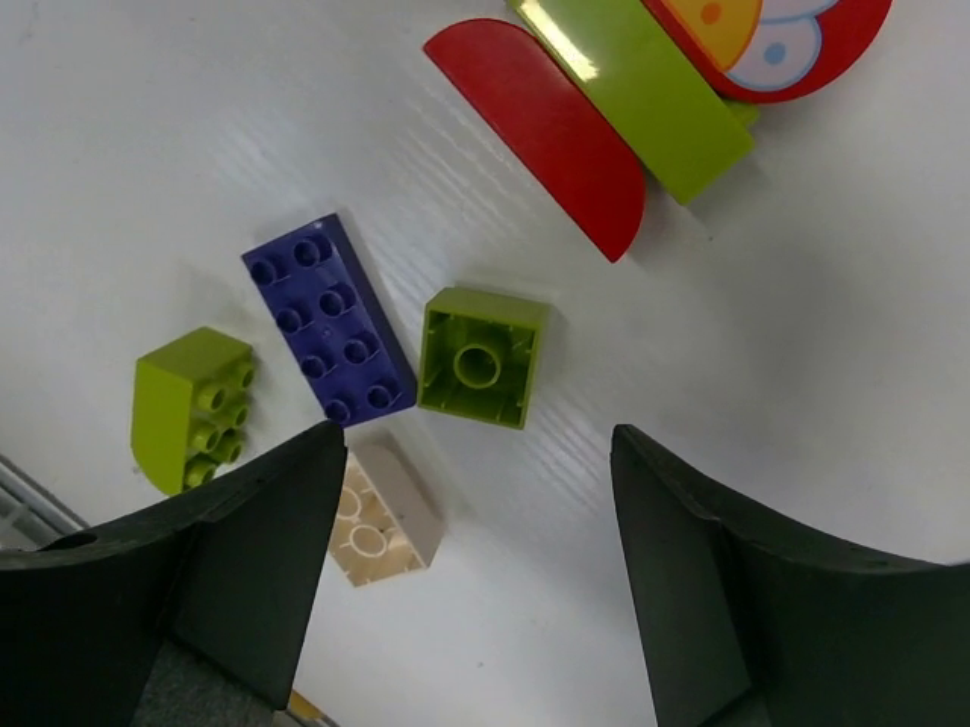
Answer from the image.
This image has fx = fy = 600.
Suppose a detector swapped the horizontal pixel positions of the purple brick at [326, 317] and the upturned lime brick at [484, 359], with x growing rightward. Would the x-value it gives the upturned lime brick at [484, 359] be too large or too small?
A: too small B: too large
A
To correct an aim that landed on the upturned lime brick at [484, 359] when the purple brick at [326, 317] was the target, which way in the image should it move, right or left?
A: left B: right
A
